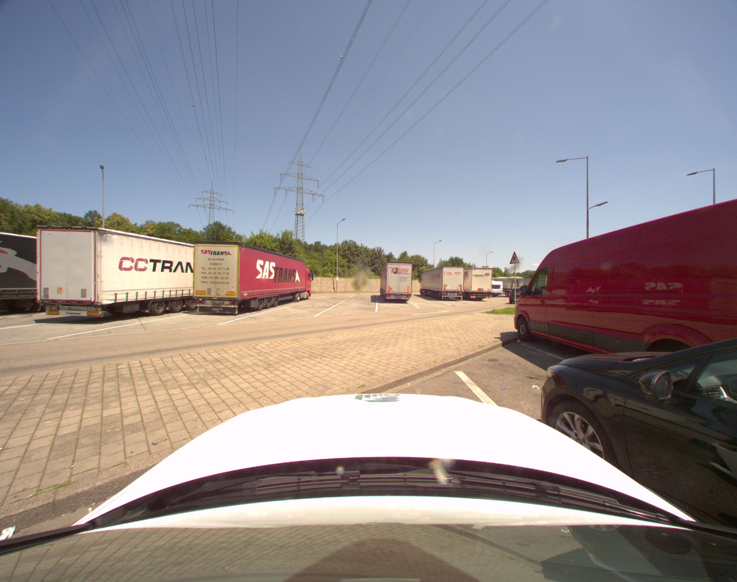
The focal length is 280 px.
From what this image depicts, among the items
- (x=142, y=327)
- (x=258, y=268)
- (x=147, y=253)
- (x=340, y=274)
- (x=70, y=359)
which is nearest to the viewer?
(x=70, y=359)

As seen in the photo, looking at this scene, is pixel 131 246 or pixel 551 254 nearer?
pixel 551 254

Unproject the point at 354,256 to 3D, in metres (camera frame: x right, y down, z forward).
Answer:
(-4.07, -6.80, 57.36)

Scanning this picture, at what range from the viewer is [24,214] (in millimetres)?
73121

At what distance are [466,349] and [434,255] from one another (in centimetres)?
6411

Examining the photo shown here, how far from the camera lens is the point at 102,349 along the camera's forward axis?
712cm

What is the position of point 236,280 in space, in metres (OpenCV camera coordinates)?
(-7.33, -0.44, 14.71)

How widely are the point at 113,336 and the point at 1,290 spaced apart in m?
9.91

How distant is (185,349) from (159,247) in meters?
10.7

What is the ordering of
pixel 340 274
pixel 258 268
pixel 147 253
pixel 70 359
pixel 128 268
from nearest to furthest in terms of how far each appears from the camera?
pixel 70 359, pixel 128 268, pixel 147 253, pixel 258 268, pixel 340 274

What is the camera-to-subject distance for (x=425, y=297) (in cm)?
3891

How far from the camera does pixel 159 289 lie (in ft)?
48.2

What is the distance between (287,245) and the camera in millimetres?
45835

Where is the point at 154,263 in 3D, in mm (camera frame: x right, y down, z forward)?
(-11418, -1319, 14346)

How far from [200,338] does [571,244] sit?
1039 cm

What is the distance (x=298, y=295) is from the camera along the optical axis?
26.5 meters

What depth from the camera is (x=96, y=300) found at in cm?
1147

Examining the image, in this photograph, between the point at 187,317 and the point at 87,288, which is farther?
the point at 187,317

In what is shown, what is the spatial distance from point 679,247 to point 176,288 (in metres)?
19.7

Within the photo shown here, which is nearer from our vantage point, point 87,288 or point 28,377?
point 28,377

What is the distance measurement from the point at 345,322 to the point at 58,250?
40.2 feet

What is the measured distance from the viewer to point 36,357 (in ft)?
20.9

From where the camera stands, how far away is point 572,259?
5.91 m
